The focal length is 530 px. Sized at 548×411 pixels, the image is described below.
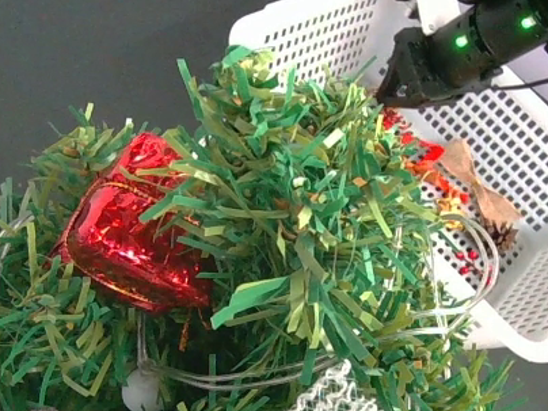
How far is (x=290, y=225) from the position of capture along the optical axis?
99 mm

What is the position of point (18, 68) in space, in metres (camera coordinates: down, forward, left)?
(-0.111, 0.466, 0.209)

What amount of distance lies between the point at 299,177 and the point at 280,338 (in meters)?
0.053

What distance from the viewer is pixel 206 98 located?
0.301ft

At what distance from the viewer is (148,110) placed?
1.596 ft

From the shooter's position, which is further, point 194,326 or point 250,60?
point 194,326

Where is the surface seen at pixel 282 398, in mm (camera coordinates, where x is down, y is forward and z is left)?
(48, 129, -2)

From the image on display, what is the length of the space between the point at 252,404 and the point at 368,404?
3.5cm

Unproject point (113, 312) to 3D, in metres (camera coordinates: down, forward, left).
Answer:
(0.030, 0.149, 0.044)

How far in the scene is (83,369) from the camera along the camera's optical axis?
0.136 meters

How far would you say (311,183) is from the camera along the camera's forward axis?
0.307ft

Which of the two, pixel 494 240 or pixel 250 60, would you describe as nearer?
pixel 250 60

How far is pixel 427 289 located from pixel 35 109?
1.234ft

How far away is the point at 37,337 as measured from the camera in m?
0.138

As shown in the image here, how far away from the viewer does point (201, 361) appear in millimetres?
146

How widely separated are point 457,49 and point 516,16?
0.058 metres

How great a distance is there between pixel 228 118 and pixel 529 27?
1.277ft

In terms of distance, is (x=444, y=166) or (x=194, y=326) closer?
(x=194, y=326)

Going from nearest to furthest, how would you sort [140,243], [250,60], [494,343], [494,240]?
[250,60], [140,243], [494,343], [494,240]

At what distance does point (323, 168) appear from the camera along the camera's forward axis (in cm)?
10.0

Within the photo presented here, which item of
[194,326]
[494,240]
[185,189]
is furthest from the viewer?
[494,240]

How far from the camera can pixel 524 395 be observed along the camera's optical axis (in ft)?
1.464

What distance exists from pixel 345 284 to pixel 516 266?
0.468 metres
